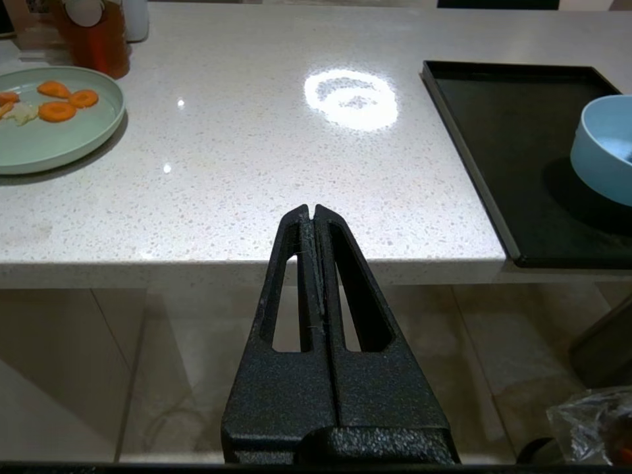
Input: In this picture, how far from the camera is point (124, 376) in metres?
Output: It's 0.983 m away.
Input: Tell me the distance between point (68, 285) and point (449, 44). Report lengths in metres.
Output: About 0.659 m, straight-line.
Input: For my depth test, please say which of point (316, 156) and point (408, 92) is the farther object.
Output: Farther: point (408, 92)
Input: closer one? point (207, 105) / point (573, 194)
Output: Closer: point (573, 194)
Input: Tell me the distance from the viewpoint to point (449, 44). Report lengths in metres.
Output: That's 0.711 m.
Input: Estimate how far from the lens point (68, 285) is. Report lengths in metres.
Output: Looks like 0.354 m.
